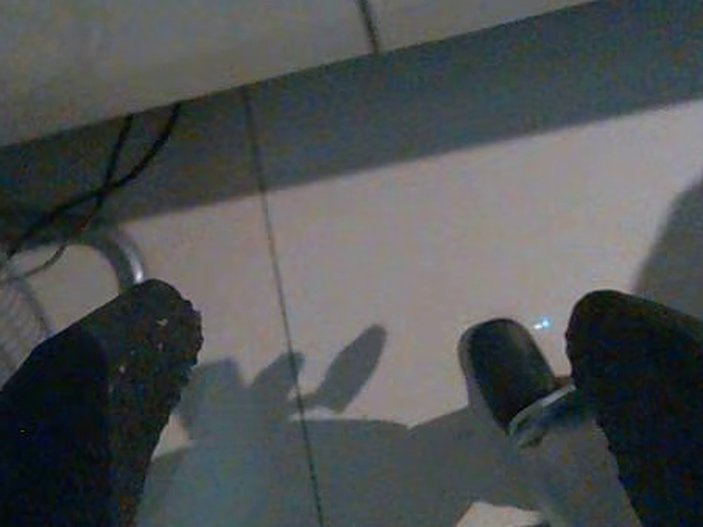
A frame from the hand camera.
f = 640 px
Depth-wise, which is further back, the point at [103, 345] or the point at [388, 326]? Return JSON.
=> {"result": "point at [388, 326]"}
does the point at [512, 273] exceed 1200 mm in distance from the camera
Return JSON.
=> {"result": false}
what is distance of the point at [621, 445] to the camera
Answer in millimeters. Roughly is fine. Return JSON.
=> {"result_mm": 90}
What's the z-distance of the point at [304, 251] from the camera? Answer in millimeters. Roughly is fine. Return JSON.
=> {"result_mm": 643}
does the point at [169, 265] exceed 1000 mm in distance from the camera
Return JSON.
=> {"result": false}
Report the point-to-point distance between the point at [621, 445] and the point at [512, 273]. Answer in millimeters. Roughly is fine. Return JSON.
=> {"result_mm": 536}
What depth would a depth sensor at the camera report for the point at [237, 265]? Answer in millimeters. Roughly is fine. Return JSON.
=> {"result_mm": 651}
